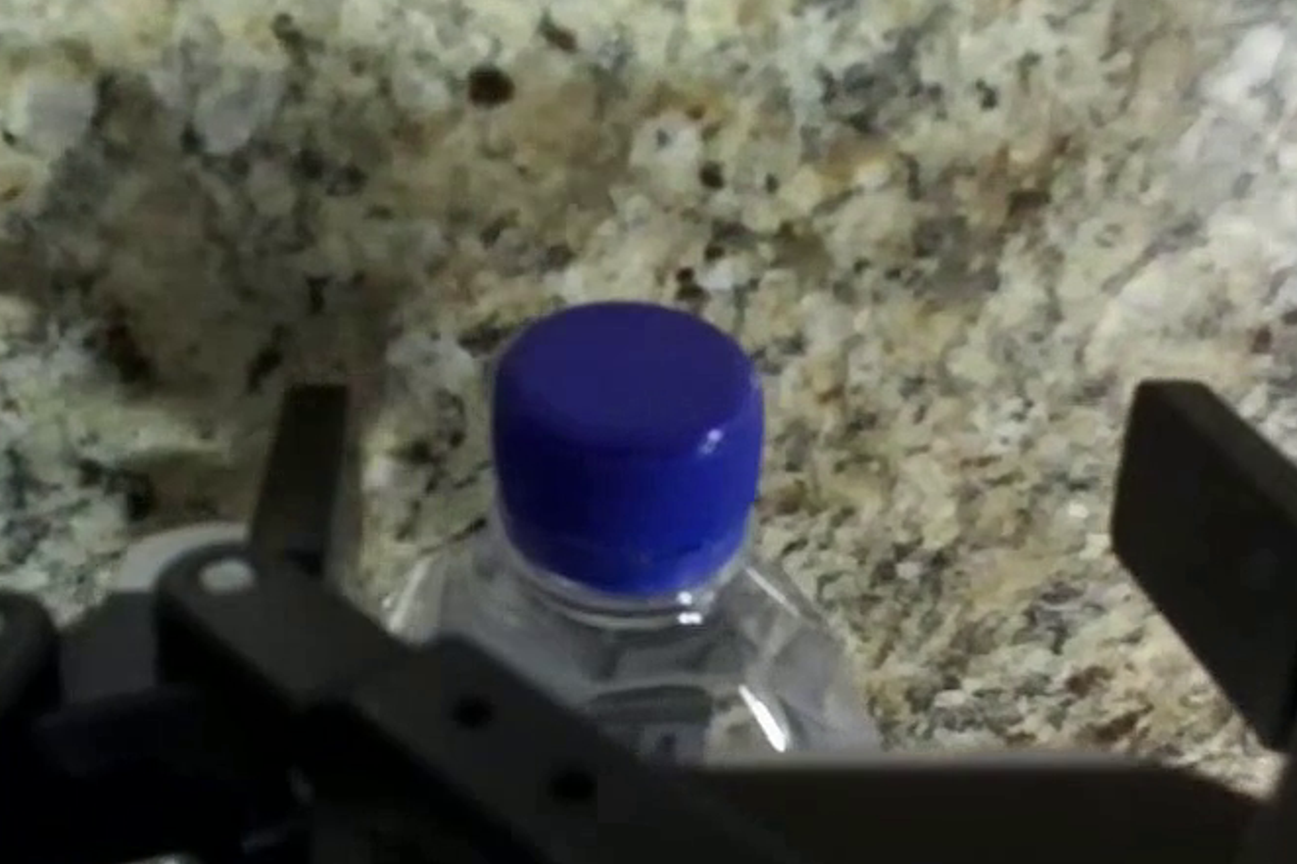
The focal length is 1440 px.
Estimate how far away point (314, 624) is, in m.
0.109
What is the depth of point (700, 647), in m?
0.164
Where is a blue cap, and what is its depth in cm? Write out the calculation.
Position in the image: (624, 388)
Endpoints: (627, 302), (627, 594)
Span in the image = 594 - 302 = 292 px
True span ~ 3.3 cm
Distance = focal length * true span / span in the image = 1440 * 3.3 / 292 = 16.3 cm
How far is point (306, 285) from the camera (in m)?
0.186
